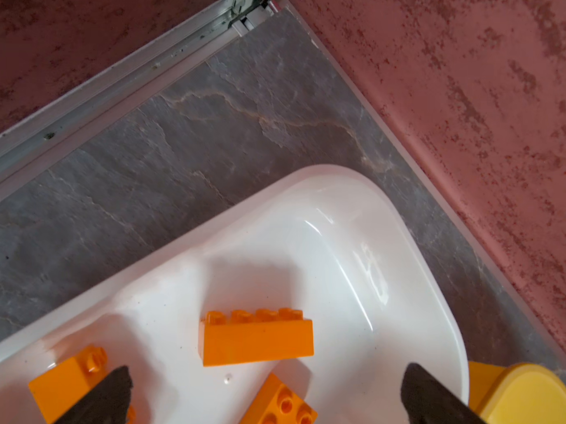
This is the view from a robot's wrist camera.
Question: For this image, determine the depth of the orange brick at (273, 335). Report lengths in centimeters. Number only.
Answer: 15.7

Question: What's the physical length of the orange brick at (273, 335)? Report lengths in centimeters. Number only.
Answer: 6.5

